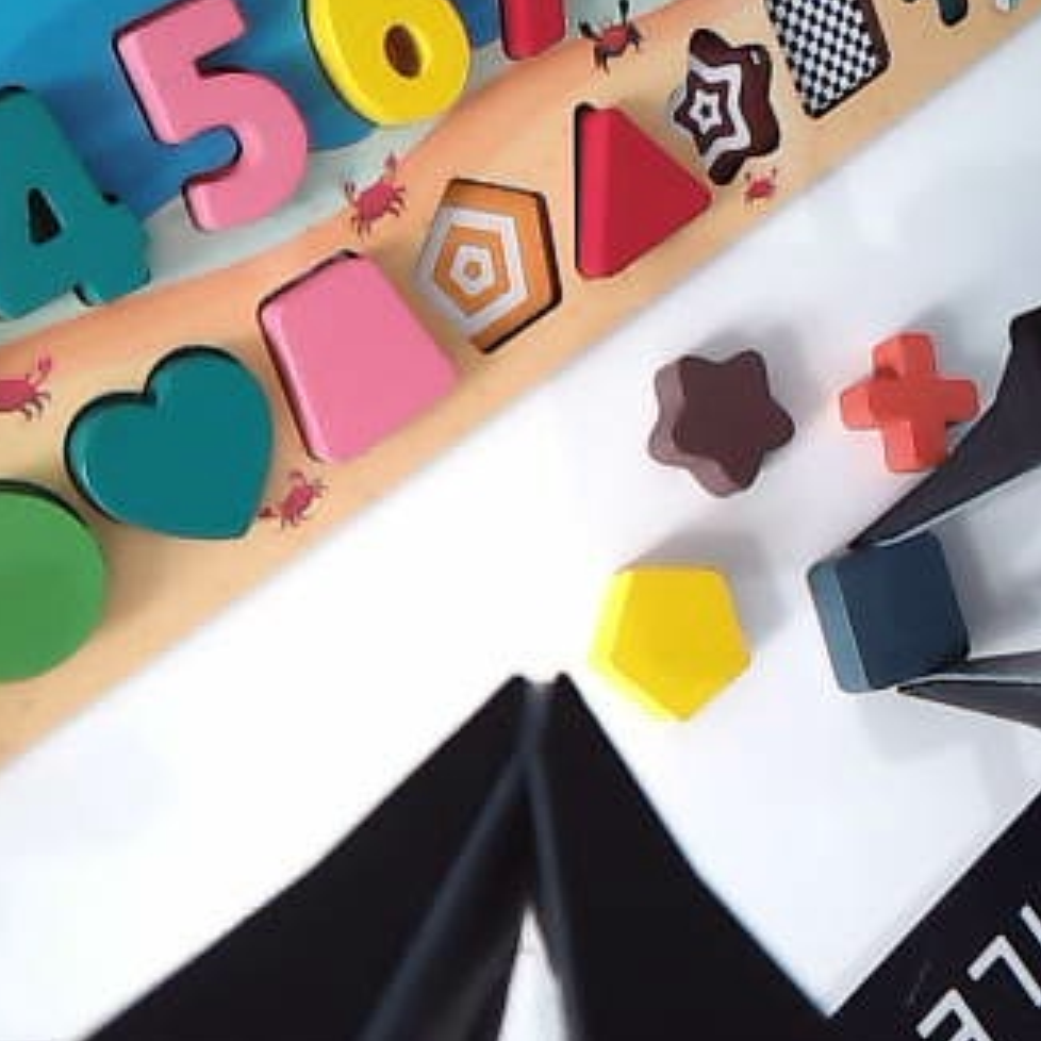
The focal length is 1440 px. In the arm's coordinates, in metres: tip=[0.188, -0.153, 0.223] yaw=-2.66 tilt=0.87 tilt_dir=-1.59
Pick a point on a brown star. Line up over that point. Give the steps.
Brown star: at (720, 432)
Where the gripper would land: (210, 815)
Gap right in the image ~ 0.106 m
Gap up in the image ~ 0.086 m
Image right, in the arm's axes = (cos(yaw), sin(yaw)) = (cos(-2.66), sin(-2.66)) = (-0.886, -0.463)
Image up, in the arm's axes = (-sin(yaw), cos(yaw)) = (0.463, -0.886)
Move = gap right * image right + gap up * image up = 0.106 * (-0.886, -0.463) + 0.086 * (0.463, -0.886) = (-0.054, -0.125) m
Target = tip + move = (0.188, -0.153) + (-0.054, -0.125) = (0.134, -0.278) m
Distance to move = sqrt((-0.054)**2 + (-0.125)**2) = 0.136 m
Lined up to begin with (within 0.02 m)? 0.136 >= 0.02, so no
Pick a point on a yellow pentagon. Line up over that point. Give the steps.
Yellow pentagon: at (668, 649)
Where the gripper would land: (210, 815)
Gap right in the image ~ 0.093 m
Gap up in the image ~ 0.036 m
Image right, in the arm's axes = (cos(yaw), sin(yaw)) = (cos(-2.66), sin(-2.66)) = (-0.886, -0.463)
Image up, in the arm's axes = (-sin(yaw), cos(yaw)) = (0.463, -0.886)
Move = gap right * image right + gap up * image up = 0.093 * (-0.886, -0.463) + 0.036 * (0.463, -0.886) = (-0.066, -0.075) m
Target = tip + move = (0.188, -0.153) + (-0.066, -0.075) = (0.122, -0.228) m
Distance to move = sqrt((-0.066)**2 + (-0.075)**2) = 0.100 m
Lined up to begin with (within 0.02 m)? 0.100 >= 0.02, so no
